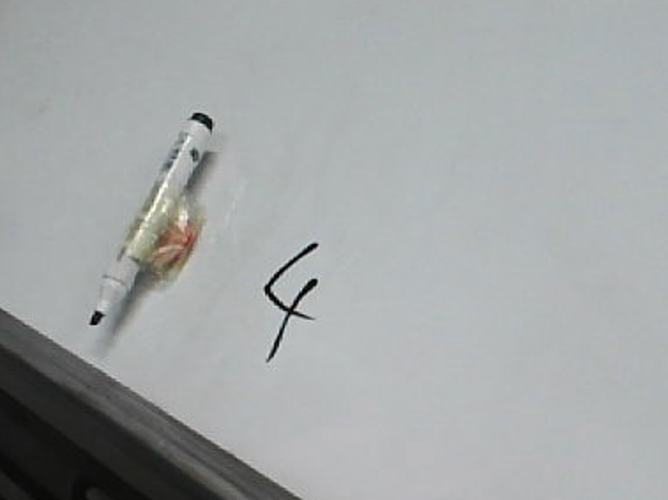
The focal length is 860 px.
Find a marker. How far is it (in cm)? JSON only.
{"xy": [191, 142], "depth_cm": 46.0}
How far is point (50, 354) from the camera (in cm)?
47.2
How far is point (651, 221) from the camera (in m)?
0.34
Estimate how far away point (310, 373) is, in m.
0.39
